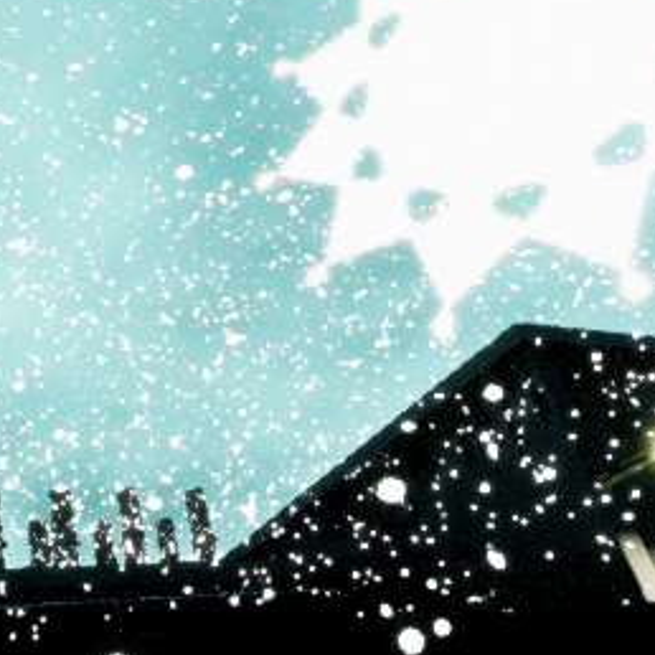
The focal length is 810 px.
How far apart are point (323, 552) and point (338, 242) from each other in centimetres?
4269

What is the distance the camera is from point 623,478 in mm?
30888

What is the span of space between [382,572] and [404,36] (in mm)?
35767

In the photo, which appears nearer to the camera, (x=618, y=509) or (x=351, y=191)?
(x=351, y=191)

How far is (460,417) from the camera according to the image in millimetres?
34554

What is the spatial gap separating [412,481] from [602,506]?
31.1 feet

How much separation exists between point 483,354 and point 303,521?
1542cm

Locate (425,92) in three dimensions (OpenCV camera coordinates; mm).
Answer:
(22, -59, 214)

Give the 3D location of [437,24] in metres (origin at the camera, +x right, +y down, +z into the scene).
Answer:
(0.03, -0.08, 0.22)

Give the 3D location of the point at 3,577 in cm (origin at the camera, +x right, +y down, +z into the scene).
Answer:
(-1086, 844, 2572)

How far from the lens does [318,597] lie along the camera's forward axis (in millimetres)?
31372

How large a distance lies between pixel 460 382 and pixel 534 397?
119 inches

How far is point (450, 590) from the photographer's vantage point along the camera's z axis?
34.4 meters

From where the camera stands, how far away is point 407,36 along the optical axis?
0.22 m

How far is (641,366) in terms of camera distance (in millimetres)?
35627

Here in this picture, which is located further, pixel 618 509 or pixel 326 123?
pixel 618 509

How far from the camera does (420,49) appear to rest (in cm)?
22

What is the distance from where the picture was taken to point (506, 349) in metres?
31.5

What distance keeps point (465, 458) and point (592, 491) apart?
240 inches

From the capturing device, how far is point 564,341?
3213 cm
